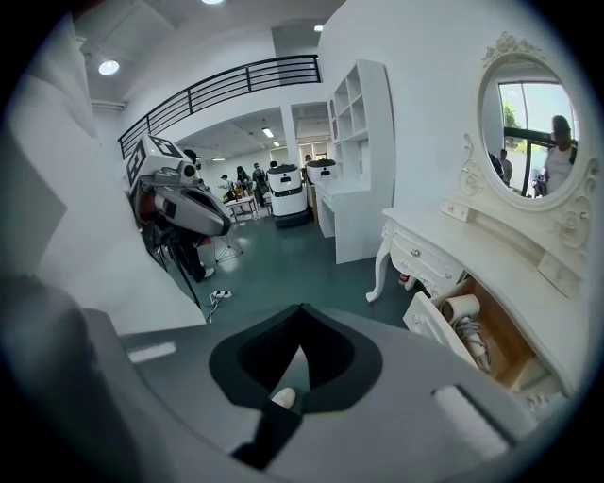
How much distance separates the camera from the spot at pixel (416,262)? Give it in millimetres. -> 518
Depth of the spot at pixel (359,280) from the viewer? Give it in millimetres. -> 1294
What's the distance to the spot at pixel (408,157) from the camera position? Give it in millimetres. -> 892
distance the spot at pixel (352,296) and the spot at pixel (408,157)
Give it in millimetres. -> 1257
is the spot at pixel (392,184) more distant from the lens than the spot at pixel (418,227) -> Yes.
